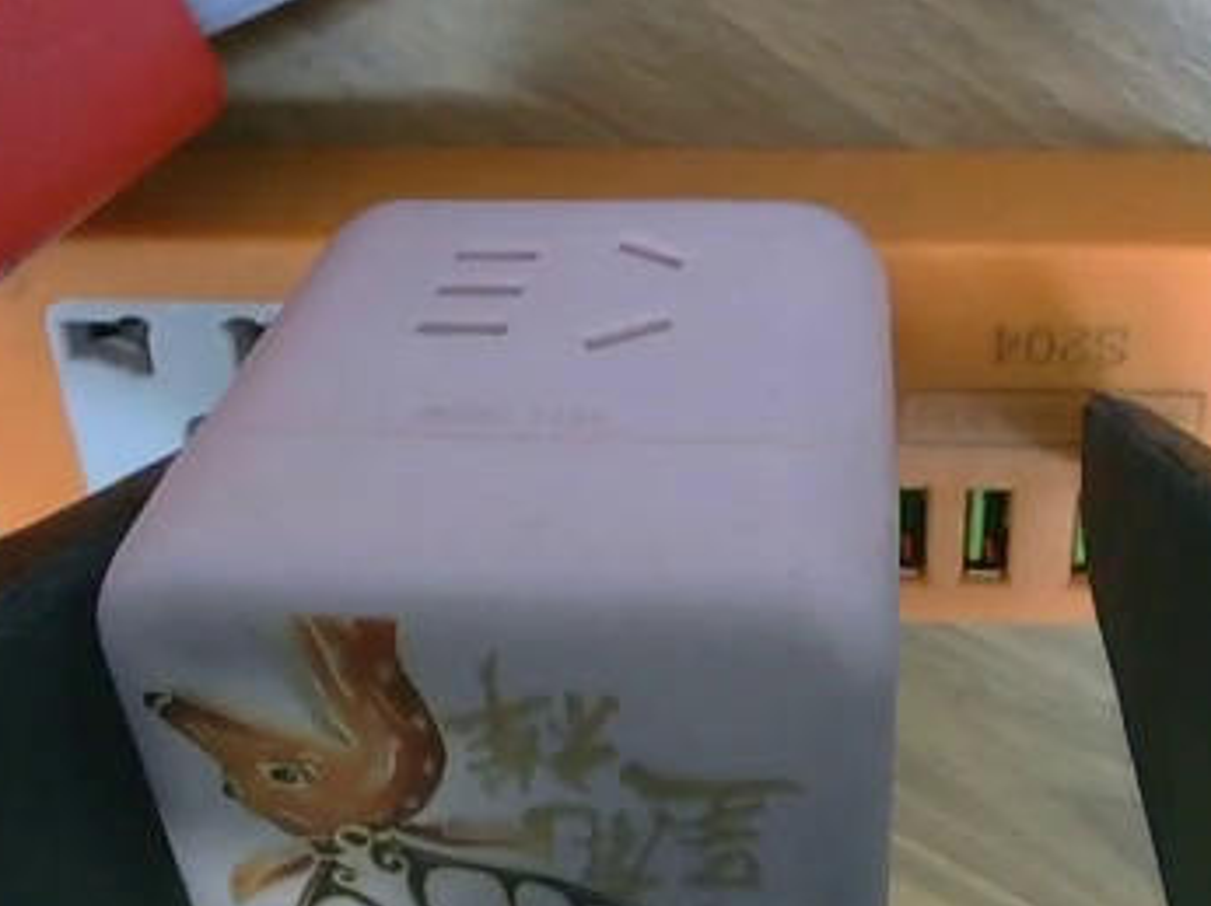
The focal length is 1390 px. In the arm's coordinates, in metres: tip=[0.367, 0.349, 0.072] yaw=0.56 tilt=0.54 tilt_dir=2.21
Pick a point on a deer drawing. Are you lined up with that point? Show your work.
Deer drawing: at (348, 788)
Where the gripper would land: (689, 437)
Offset right in the picture ~ -0.020 m
Offset up in the picture ~ -0.002 m
Picture right, in the arm's axes = (cos(yaw), sin(yaw)) = (cos(0.56), sin(0.56)) = (0.847, 0.531)
Picture up, in the arm's axes = (-sin(yaw), cos(yaw)) = (-0.531, 0.847)
Move = offset right * picture right + offset up * picture up = -0.020 * (0.847, 0.531) + (-0.002) * (-0.531, 0.847) = (-0.016, -0.012) m
Target = tip + move = (0.367, 0.349) + (-0.016, -0.012) = (0.351, 0.337) m
Distance to move = sqrt((-0.016)**2 + (-0.012)**2) = 0.02000 m
Lined up (within 0.02 m)? 0.02000 >= 0.02, so no
